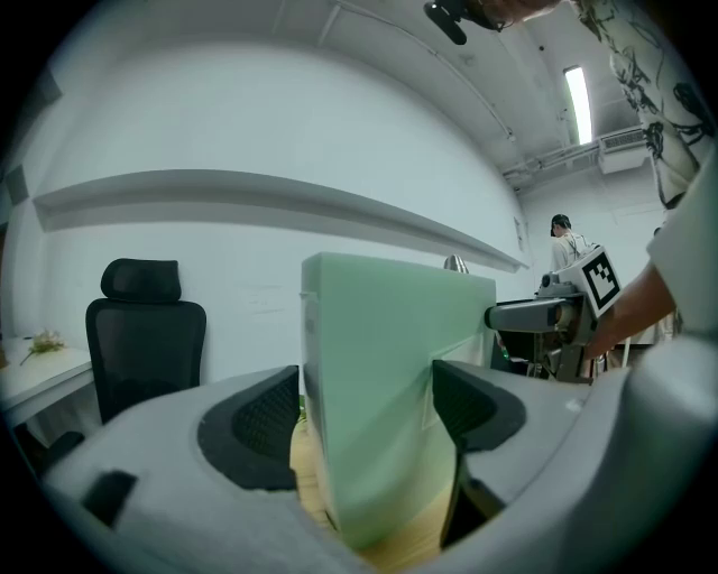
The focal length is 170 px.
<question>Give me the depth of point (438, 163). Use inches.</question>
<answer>41.5 inches</answer>
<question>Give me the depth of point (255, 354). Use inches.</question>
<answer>23.7 inches</answer>
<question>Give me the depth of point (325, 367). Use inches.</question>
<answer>2.5 inches</answer>
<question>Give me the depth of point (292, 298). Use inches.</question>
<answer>27.4 inches</answer>
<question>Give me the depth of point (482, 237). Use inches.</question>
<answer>50.5 inches</answer>
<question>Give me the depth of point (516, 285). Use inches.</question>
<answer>86.8 inches</answer>
